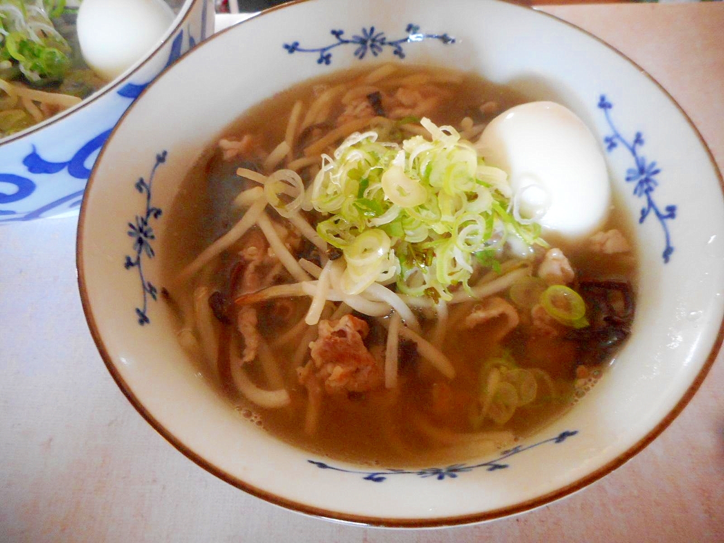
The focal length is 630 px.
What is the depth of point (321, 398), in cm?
19.9
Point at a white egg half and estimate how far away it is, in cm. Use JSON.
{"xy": [550, 166], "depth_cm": 21.0}
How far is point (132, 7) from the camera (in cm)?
23.3
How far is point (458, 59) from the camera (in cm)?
25.9
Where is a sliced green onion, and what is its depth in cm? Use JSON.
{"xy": [564, 306], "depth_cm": 20.6}
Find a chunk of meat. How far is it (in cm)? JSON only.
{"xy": [342, 358], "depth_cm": 19.7}
